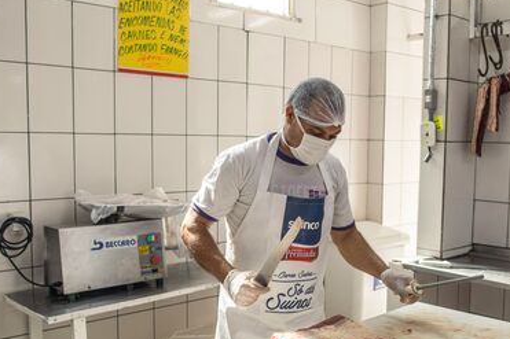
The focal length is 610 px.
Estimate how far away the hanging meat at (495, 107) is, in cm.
359.0
